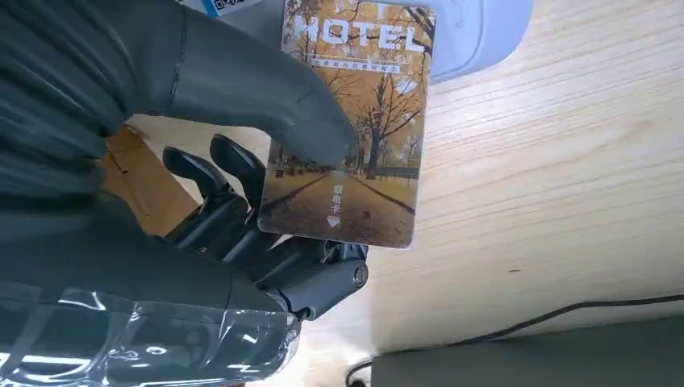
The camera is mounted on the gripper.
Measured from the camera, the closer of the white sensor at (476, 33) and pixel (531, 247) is the white sensor at (476, 33).
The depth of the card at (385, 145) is 12 cm.
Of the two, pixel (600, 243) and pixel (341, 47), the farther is pixel (600, 243).
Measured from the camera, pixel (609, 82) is 17 cm away.
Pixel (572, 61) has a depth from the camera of 16 cm.
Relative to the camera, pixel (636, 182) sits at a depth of 21 cm.
